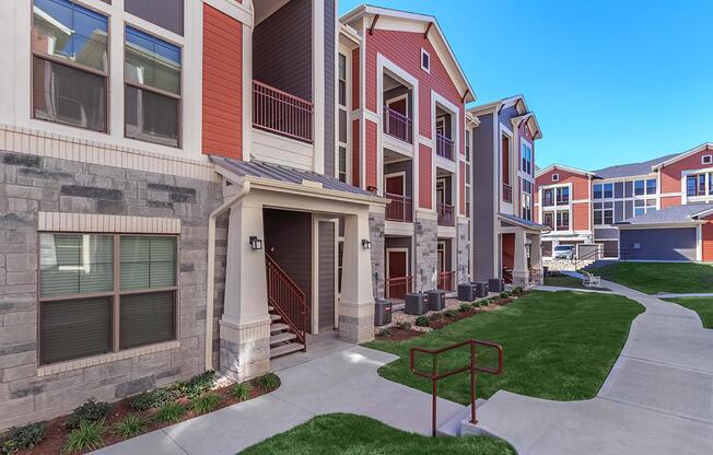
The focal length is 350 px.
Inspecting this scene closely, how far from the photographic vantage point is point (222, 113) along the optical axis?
23.4ft

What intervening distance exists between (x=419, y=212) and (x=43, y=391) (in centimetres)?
1256

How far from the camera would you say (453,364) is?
7.40 m

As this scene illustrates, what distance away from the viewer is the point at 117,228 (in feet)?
18.4

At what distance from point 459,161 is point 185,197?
15.0m

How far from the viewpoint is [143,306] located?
5.93 m

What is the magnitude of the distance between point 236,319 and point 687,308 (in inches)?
633

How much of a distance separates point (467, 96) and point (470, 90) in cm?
40

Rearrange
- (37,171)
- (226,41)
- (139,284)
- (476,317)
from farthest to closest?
(476,317) > (226,41) > (139,284) > (37,171)

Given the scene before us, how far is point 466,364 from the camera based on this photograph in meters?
7.26

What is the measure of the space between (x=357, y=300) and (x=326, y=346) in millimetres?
1334

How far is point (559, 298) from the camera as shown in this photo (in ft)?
54.4

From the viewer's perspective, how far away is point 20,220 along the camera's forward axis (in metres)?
4.75

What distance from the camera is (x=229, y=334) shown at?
657cm

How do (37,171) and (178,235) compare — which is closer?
(37,171)

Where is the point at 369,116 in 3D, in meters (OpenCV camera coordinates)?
(0.45, -3.97, 12.50)

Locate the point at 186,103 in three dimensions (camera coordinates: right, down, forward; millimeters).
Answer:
(-3170, -2314, 6516)

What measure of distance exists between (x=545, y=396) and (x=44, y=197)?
26.4ft

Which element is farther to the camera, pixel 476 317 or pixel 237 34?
pixel 476 317

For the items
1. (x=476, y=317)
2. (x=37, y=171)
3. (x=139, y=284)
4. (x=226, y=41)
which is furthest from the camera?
(x=476, y=317)

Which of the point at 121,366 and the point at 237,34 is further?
the point at 237,34

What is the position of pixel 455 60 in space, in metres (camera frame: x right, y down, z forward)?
(4.88, -8.23, 17.25)

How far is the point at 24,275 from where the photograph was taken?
4.75 meters
